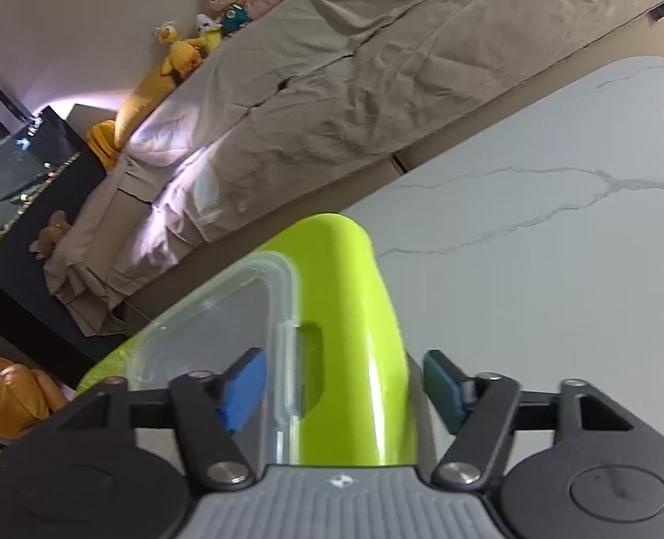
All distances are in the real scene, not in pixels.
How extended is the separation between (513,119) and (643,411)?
1.276 ft

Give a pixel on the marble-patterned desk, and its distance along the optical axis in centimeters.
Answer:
[581,279], 26.1 centimeters

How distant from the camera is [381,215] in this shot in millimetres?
491

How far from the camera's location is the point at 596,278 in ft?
0.82

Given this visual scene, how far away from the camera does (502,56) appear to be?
70.2cm

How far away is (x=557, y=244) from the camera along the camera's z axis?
296mm

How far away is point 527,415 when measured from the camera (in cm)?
8.2

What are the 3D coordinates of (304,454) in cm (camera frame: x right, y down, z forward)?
(-0.9, 5.9, 11.5)

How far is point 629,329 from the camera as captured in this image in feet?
0.69

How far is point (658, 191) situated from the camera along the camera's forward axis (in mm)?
246

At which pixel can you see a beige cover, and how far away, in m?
(395, 67), 0.782 m

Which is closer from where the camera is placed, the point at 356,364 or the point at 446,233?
the point at 356,364

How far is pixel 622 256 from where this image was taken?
0.24 meters

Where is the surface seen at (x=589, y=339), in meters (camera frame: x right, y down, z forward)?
(0.178, 0.050, 0.229)

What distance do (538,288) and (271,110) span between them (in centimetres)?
101.1

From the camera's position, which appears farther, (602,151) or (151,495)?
(602,151)

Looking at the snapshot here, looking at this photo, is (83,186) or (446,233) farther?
(83,186)

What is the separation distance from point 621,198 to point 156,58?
183.5 cm

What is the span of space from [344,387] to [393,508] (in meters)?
0.07
